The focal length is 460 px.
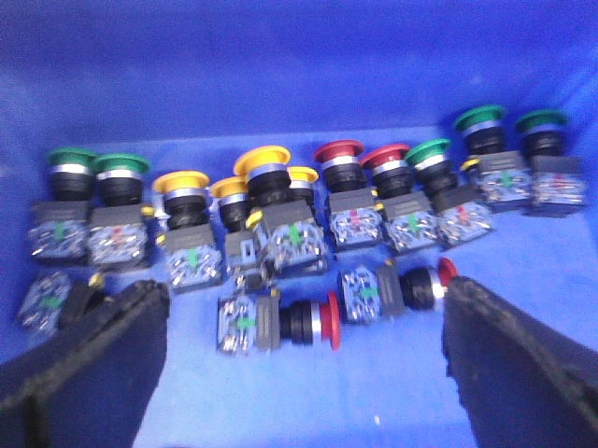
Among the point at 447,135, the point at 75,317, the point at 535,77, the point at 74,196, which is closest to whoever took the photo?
the point at 75,317

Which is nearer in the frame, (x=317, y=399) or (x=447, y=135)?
(x=317, y=399)

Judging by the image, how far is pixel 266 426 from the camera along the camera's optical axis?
0.290 m

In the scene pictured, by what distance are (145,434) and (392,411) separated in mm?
155

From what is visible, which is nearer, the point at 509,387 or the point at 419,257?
the point at 509,387

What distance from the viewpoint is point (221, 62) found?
280mm

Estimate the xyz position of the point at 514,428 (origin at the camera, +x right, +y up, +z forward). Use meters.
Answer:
(0.038, -0.040, 0.082)

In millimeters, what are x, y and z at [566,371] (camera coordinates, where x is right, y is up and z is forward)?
(41, -26, 72)

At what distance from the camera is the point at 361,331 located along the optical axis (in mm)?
312

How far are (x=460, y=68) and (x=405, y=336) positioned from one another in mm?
183

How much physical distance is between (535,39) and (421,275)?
166 millimetres

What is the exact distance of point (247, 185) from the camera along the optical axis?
0.972 feet

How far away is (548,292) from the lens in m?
0.330

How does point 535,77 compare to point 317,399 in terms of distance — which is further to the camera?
point 535,77

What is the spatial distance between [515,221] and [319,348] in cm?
17.7

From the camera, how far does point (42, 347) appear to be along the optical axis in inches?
3.16

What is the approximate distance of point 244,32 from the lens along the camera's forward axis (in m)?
0.260

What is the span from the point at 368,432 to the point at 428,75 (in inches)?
9.27

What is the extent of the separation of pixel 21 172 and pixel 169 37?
0.428 feet

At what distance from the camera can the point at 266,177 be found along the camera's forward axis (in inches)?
11.31

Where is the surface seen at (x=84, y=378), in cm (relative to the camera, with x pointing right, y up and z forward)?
(-3.4, -2.8, 7.5)

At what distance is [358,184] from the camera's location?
1.071 ft

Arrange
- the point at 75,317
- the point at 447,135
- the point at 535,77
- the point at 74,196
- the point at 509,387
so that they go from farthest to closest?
the point at 447,135, the point at 535,77, the point at 74,196, the point at 75,317, the point at 509,387
